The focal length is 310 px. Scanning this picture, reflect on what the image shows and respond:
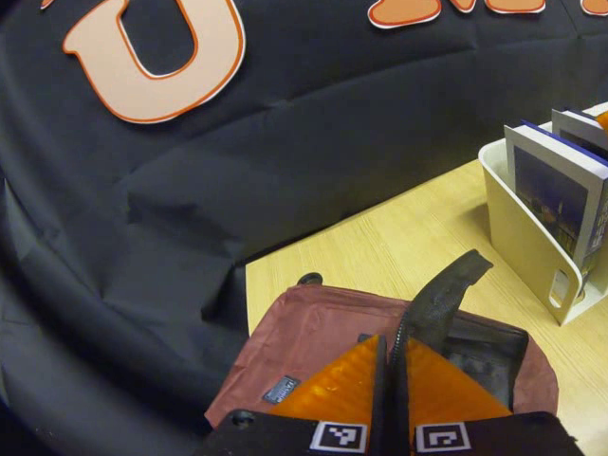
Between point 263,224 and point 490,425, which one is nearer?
point 490,425

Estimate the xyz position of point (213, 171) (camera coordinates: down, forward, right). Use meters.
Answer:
(-0.109, 0.511, -0.162)

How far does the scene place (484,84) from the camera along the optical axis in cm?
43.4

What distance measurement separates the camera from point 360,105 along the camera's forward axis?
1.483ft

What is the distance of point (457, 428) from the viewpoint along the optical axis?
5.8cm

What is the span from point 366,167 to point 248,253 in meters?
0.340

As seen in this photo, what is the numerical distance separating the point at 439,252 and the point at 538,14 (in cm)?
58.9

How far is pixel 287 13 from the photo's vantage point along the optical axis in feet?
1.052

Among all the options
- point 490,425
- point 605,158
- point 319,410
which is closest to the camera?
point 490,425

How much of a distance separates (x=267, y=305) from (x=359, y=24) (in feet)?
1.937

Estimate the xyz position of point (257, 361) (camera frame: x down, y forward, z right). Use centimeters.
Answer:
(20.5, 38.0, -7.4)

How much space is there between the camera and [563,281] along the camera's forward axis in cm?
25.2

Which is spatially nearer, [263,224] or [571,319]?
[571,319]

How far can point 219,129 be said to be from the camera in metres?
0.453

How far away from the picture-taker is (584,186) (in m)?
0.195

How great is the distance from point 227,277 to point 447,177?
0.567m

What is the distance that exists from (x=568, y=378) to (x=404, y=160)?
0.517 m

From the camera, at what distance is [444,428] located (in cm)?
6.0

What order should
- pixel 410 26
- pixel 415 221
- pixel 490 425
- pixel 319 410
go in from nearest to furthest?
1. pixel 490 425
2. pixel 319 410
3. pixel 410 26
4. pixel 415 221

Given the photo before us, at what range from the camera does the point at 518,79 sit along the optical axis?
0.421 meters

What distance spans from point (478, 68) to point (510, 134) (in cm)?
23.1

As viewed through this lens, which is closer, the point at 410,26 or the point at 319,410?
the point at 319,410

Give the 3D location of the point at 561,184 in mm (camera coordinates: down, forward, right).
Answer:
(-54, 234, 269)
